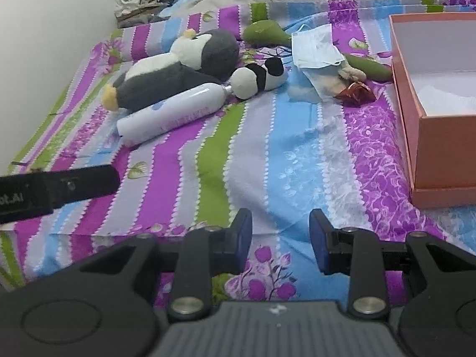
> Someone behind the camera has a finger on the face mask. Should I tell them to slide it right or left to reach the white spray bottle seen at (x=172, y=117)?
left
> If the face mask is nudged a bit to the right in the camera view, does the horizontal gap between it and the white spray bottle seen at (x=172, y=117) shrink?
no
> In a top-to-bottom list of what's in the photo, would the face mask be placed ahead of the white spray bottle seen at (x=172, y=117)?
yes
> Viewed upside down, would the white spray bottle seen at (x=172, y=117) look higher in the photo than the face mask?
yes
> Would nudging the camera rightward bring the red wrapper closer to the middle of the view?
yes
